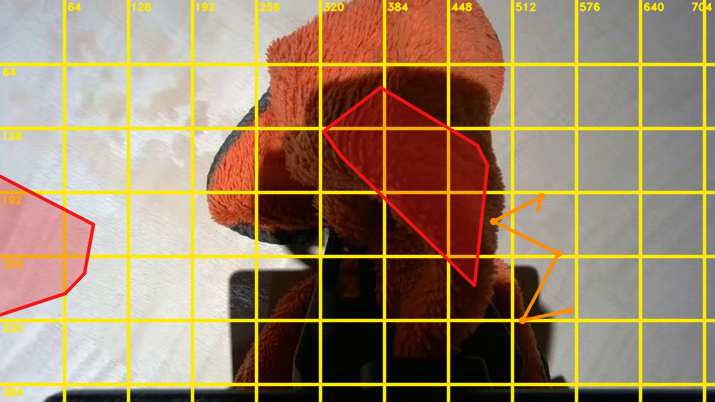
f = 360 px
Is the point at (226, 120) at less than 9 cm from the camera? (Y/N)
N

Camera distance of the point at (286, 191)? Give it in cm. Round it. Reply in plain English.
Depth: 12 cm.

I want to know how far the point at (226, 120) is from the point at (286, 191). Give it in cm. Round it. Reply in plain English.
Approximately 8 cm.

